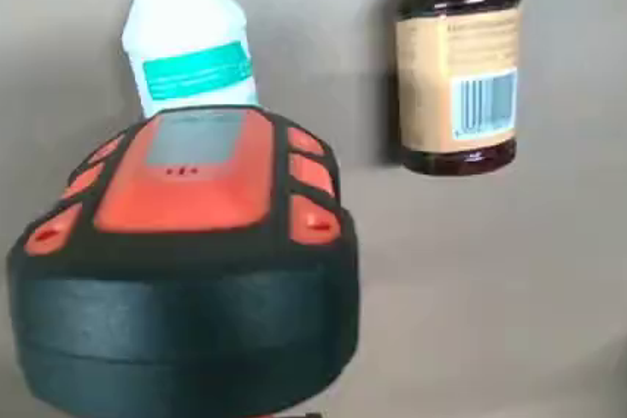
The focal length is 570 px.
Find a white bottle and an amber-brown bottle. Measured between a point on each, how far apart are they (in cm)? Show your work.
White bottle: pixel (182, 30), depth ≈ 19.0 cm
Amber-brown bottle: pixel (455, 52), depth ≈ 19.7 cm
Offset across the image ≈ 9.4 cm
Depth offset = 19.7 - 19.0 = 0.7 cm
Distance = √(offset across the image² + depth offset²) = √(9.4² + 0.7²) = 9.4 cm
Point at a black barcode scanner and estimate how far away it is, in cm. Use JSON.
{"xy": [185, 273], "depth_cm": 7.6}
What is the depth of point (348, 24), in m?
0.228
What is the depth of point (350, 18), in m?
0.227
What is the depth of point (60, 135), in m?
0.245
